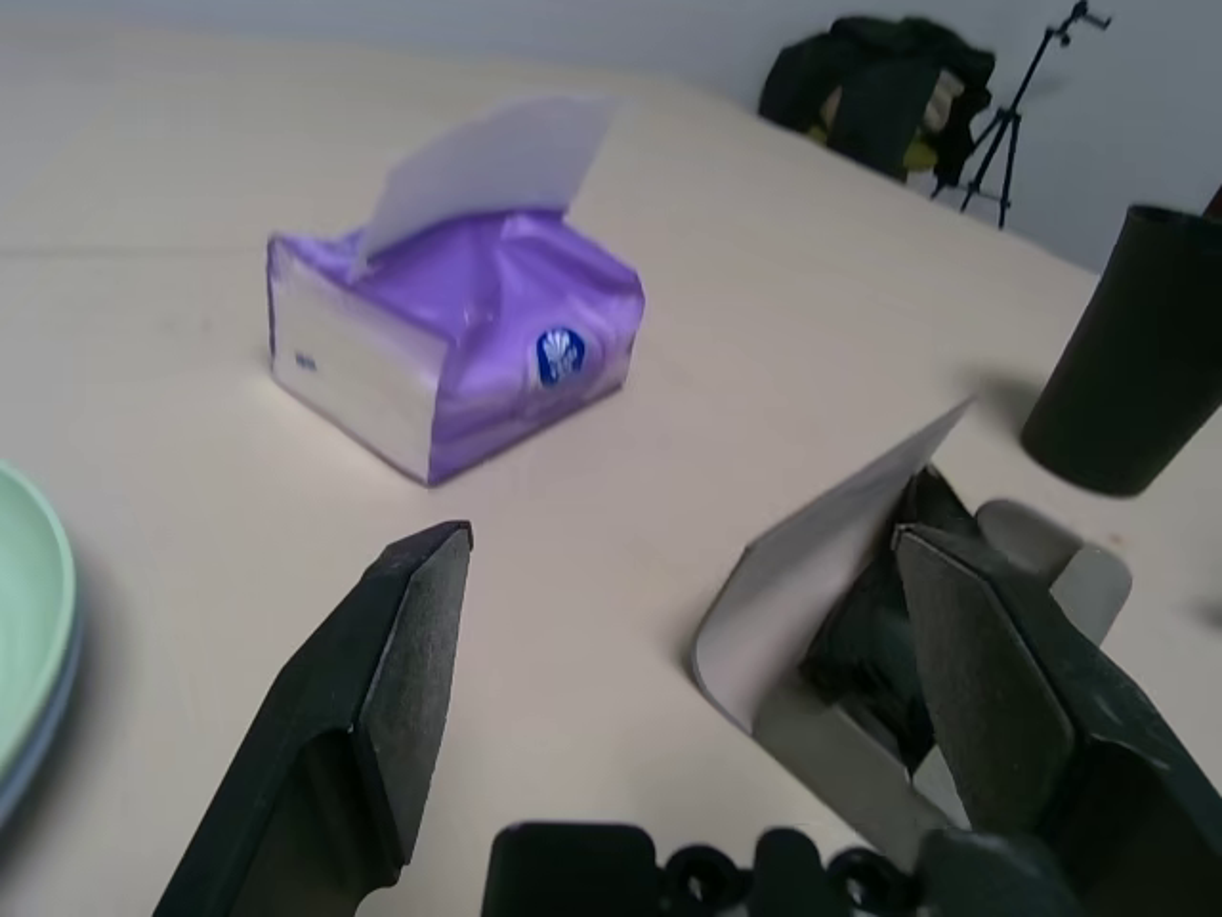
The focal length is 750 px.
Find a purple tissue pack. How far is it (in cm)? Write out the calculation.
Pixel: (461, 323)
Endpoints: (402, 163), (542, 426)
Size in pixels = √((542 - 402)² + (426 - 163)²) = 298 px
Physical size ≈ 10.3 cm
Depth = focal length · physical size / size in pixels = 750 · 10.3 / 298 = 25.9 cm
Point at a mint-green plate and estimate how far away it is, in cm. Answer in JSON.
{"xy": [35, 554], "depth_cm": 16.9}
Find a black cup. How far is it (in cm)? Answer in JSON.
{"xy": [1135, 386], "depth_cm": 31.5}
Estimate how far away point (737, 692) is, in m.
0.206
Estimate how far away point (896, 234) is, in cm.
64.7
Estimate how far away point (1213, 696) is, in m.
0.245
